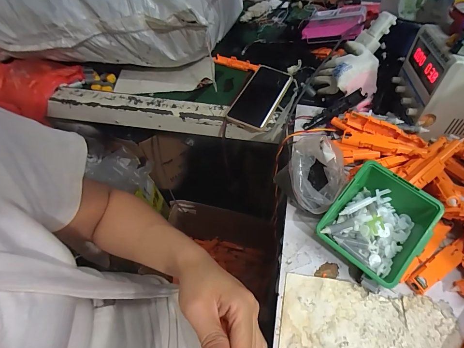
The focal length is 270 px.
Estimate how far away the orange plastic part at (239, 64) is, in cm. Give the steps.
Edges: (213, 57), (257, 68)
Real size ≈ 10.8 cm
Size in pixels = √((257 − 213)² + (68 − 57)²) = 45 px
Distance from the camera = focal length × real size / size in pixels = 270 × 10.8 / 45 = 64.8 cm
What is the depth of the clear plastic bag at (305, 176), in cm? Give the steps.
Edges: (335, 144), (292, 201)
Real size ≈ 9.8 cm
Size in pixels = √((335 − 292)² + (201 − 144)²) = 71 px
Distance from the camera = focal length × real size / size in pixels = 270 × 9.8 / 71 = 37.3 cm
